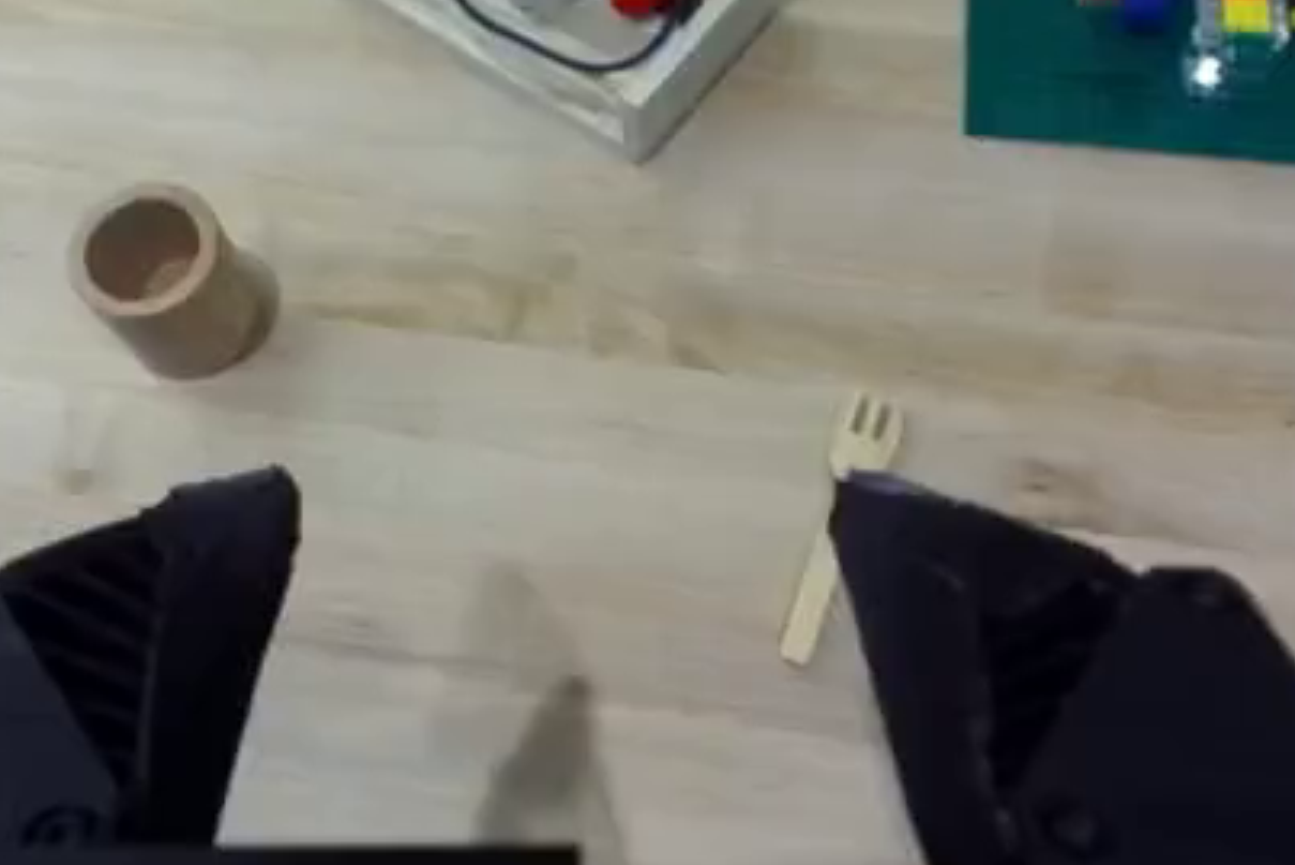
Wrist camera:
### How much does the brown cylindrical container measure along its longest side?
Around 0.078 meters.

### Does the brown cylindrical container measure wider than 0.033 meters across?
Yes.

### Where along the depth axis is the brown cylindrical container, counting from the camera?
Around 0.476 meters.

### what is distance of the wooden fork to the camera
Around 0.462 meters.

